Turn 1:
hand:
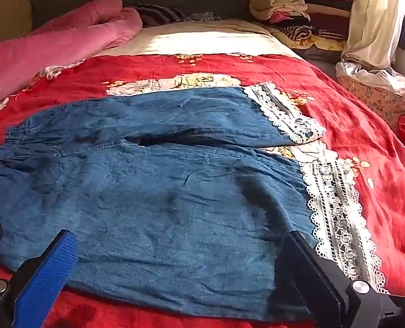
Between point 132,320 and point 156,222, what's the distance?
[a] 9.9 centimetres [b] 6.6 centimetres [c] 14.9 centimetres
a

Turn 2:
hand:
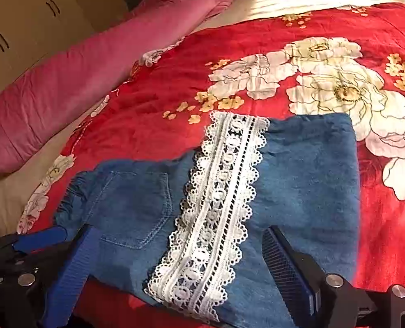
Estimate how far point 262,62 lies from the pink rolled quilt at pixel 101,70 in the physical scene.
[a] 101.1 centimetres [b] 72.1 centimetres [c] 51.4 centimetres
c

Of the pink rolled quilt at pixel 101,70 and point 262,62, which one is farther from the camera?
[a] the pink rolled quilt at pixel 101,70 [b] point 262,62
a

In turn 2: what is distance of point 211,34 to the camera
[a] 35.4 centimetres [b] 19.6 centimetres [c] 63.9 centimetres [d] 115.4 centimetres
c

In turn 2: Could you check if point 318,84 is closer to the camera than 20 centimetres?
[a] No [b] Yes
a

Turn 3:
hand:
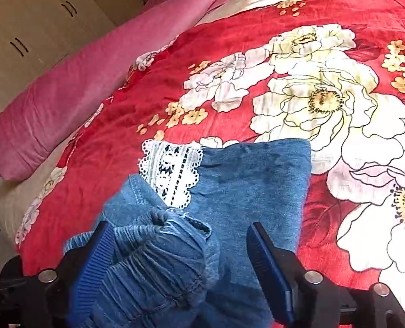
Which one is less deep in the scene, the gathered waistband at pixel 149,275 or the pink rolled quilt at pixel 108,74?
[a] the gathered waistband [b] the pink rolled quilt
a

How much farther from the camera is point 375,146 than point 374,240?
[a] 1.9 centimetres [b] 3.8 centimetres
b

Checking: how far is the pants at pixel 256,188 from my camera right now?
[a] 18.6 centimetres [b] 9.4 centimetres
a

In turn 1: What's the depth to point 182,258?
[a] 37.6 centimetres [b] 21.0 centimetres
b

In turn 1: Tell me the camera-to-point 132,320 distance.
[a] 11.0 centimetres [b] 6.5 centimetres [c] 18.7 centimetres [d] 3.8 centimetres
c

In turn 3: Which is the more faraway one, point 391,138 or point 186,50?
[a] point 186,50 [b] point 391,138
a

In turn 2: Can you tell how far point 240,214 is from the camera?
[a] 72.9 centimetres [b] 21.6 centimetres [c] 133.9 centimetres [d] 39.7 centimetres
b

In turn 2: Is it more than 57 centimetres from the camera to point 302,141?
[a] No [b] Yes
a

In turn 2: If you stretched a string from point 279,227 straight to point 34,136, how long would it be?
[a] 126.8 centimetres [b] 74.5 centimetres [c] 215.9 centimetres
b

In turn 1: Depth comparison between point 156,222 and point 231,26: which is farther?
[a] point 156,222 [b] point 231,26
b

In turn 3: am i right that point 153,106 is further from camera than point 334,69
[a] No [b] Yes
b

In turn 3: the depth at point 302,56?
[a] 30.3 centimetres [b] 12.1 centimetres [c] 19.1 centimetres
a

